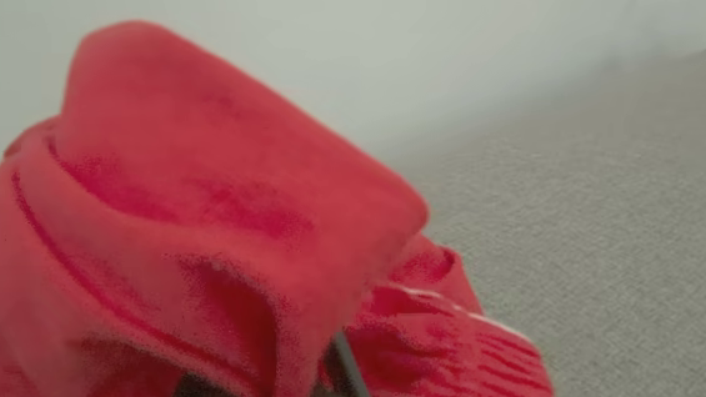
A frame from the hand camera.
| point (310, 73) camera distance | 16.4 in |
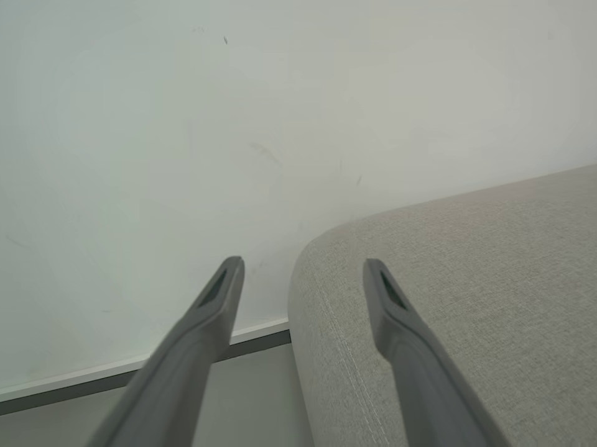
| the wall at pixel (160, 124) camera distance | 18.4 in |
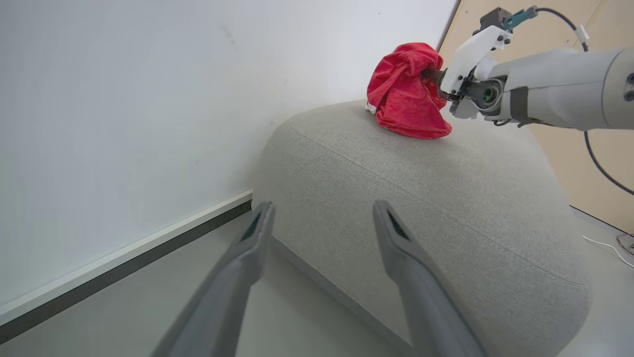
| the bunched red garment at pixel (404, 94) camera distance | 16.5 in |
